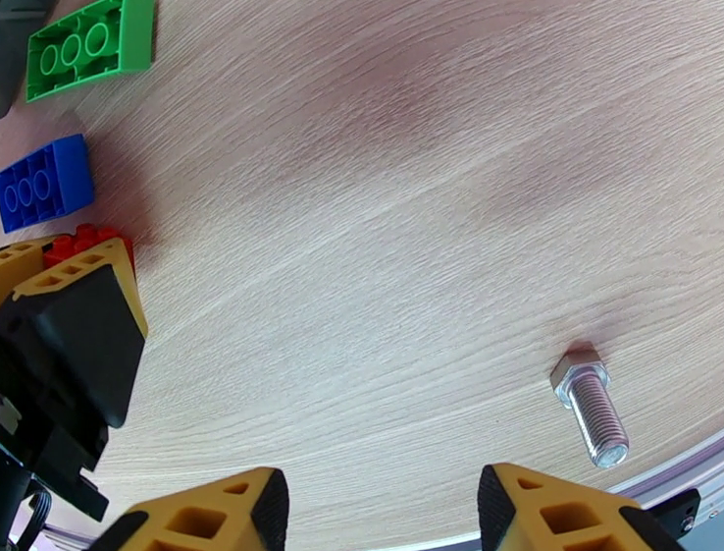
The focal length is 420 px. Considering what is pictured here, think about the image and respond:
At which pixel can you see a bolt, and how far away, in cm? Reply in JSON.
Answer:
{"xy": [591, 409], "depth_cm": 12.8}

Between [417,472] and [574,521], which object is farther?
[417,472]

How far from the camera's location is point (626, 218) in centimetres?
12.6

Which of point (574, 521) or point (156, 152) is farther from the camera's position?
point (156, 152)

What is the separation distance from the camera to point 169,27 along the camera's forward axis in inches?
4.73

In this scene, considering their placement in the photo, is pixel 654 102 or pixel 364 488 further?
pixel 364 488

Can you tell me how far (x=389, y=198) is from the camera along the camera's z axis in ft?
0.452

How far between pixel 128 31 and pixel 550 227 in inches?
6.46

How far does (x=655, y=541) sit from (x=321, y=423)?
158 mm

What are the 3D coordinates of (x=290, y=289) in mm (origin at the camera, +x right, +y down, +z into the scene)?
(-27, 5, 157)

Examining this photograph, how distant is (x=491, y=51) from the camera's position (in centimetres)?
11.2

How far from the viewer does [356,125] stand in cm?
12.9

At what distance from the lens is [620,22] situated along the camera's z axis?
0.321ft

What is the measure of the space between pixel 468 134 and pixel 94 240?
153 millimetres

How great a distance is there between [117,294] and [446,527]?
217 millimetres

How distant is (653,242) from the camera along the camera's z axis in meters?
0.128

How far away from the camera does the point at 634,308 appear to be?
0.458 ft

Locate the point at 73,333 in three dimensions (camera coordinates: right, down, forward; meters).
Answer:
(-0.086, 0.017, 0.098)
